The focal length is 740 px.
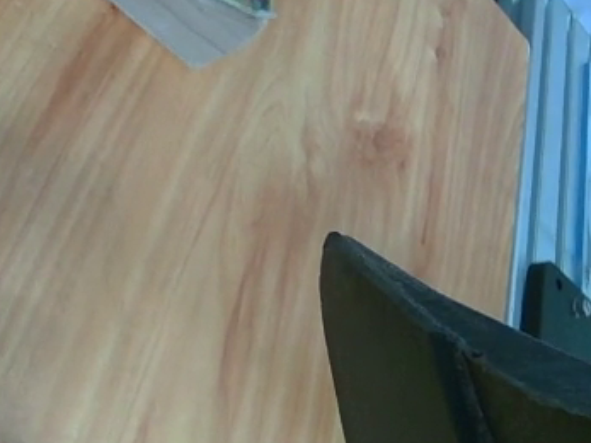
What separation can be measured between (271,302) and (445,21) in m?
0.215

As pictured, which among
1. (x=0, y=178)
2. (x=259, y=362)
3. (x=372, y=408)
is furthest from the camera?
(x=259, y=362)

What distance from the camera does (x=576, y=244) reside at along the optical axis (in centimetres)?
46.7

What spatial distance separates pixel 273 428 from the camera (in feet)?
0.858

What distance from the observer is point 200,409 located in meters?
0.239

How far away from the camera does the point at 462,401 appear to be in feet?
0.299

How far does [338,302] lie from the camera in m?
0.141

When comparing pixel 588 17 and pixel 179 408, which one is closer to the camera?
pixel 179 408

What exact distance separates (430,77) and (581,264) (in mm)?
155

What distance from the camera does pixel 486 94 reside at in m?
0.431

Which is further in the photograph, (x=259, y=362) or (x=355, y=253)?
(x=259, y=362)

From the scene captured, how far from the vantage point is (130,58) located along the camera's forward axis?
24.0 cm

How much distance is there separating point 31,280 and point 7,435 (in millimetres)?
42

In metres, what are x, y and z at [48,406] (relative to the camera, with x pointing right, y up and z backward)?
(-0.068, -0.051, -0.197)

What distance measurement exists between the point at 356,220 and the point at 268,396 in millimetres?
91

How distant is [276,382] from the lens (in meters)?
0.267

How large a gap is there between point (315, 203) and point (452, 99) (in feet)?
0.444

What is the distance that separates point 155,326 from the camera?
0.756ft

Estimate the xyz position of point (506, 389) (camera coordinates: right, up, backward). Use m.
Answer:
(0.021, -0.017, -0.084)

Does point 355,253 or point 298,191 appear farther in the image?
point 298,191

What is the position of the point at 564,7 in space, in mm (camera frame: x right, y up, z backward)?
(180, 147, -538)

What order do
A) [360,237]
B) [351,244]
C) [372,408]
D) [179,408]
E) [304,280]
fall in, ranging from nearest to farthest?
[372,408]
[351,244]
[179,408]
[304,280]
[360,237]

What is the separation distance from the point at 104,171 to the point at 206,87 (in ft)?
0.195
